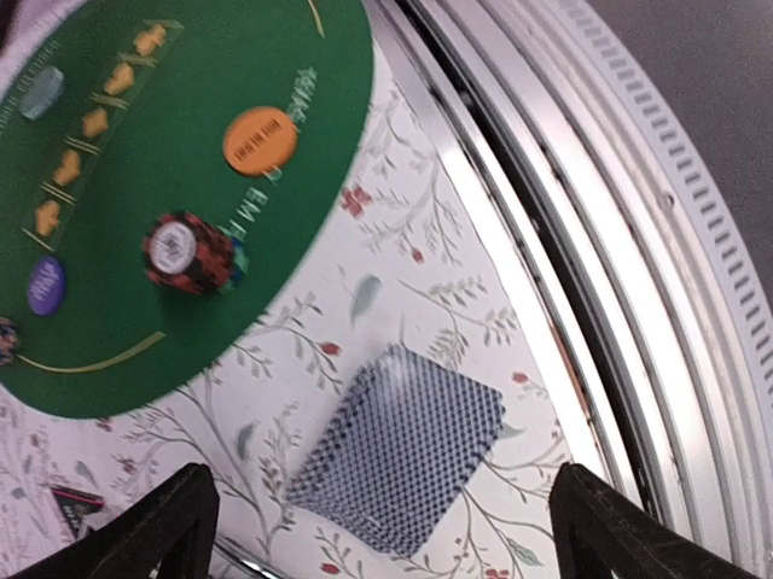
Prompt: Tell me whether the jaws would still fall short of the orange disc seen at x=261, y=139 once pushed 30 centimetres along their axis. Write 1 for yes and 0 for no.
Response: 0

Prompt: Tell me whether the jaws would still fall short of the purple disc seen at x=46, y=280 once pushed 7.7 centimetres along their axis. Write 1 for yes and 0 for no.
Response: 1

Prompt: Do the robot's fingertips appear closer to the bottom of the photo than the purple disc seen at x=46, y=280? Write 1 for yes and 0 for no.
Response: 1.

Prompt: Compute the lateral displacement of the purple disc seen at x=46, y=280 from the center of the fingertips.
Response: About 265 millimetres left.

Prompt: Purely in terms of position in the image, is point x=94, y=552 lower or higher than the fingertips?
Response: Point x=94, y=552 is lower in the image.

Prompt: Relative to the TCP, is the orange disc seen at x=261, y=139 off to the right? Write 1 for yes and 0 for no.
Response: 0

